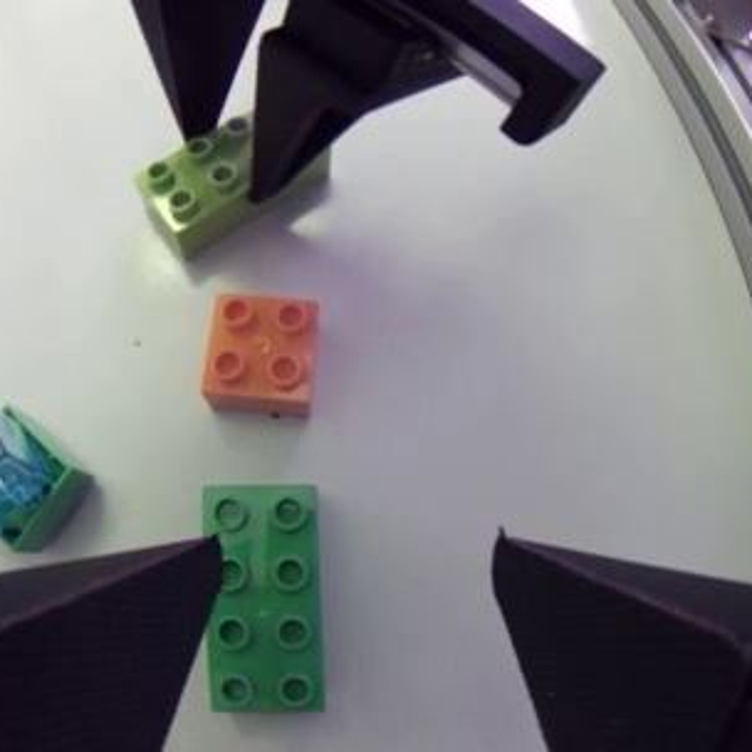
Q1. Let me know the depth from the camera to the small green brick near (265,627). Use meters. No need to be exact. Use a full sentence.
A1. From the lens, the small green brick near (265,627) is about 0.14 m away.

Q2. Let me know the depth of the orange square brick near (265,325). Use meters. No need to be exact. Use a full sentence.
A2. From the lens, the orange square brick near (265,325) is about 0.16 m away.

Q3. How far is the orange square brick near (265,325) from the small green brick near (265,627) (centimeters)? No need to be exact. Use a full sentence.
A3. A string stretched from the orange square brick near (265,325) to the small green brick near (265,627) would measure 8 cm.

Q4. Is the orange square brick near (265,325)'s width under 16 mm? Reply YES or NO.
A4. NO

